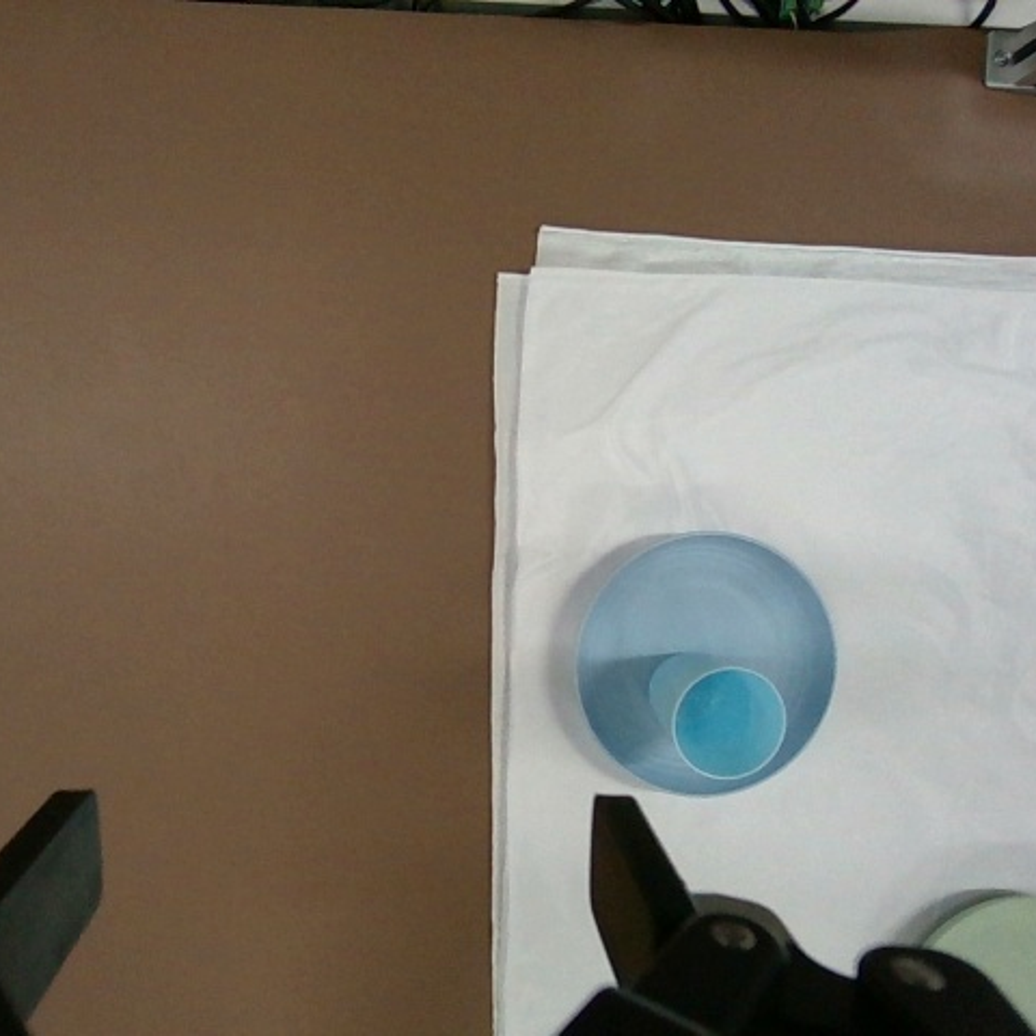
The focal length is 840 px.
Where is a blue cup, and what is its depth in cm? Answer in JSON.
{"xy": [726, 717], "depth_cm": 59.3}
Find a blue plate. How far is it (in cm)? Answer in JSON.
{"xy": [709, 616], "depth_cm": 63.3}
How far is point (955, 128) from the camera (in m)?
0.634
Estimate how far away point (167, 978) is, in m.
0.636
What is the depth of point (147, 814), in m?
0.631
